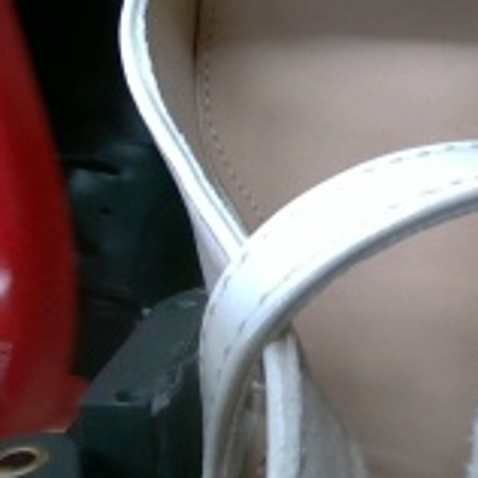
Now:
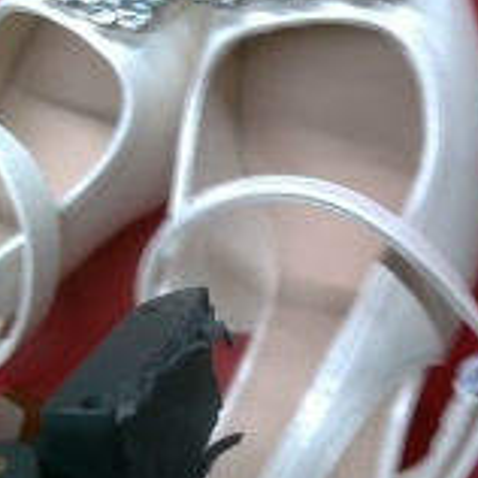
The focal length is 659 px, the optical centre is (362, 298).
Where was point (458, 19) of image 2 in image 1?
out of view
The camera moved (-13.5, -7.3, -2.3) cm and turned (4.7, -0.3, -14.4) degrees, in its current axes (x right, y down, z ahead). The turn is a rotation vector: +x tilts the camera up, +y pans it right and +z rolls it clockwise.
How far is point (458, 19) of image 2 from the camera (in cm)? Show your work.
Match in image 1: out of view, so can't triangulate
Depth ≈ 15.7 cm
